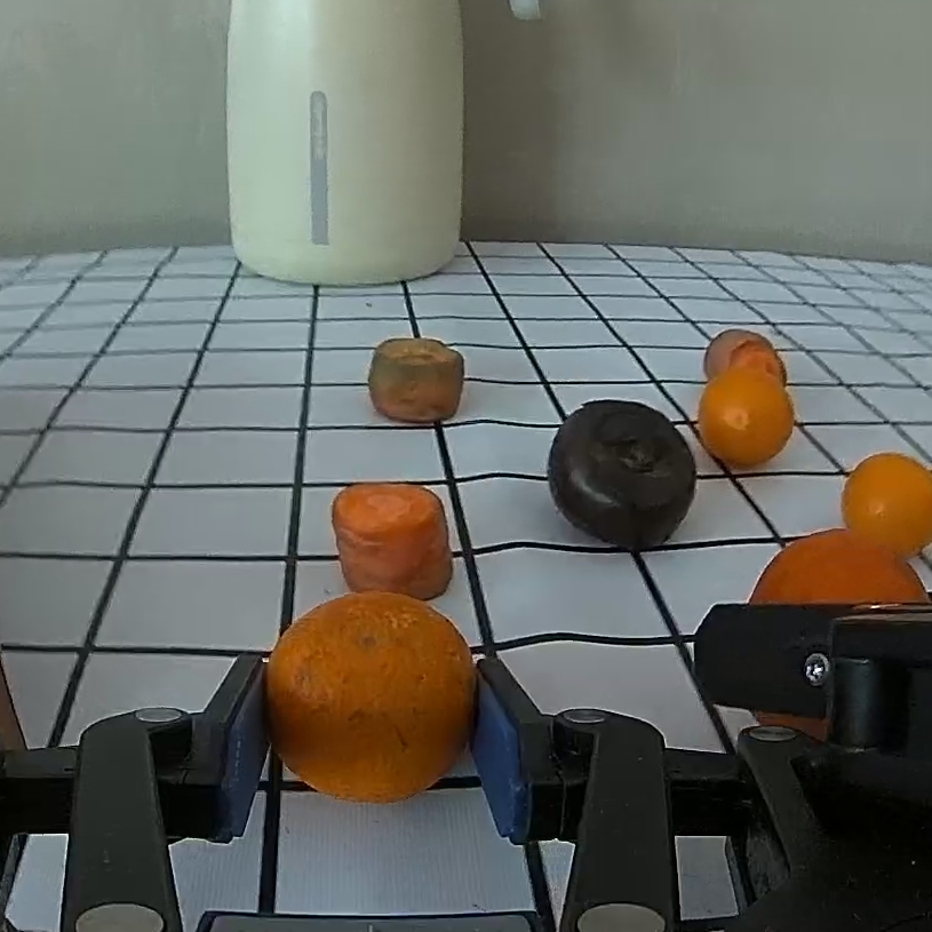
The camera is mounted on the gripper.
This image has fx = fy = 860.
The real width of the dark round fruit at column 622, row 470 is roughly 4.2 cm.
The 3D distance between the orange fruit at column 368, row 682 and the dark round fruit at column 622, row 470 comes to 12.1 cm.
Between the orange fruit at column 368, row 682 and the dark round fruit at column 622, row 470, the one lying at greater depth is the dark round fruit.
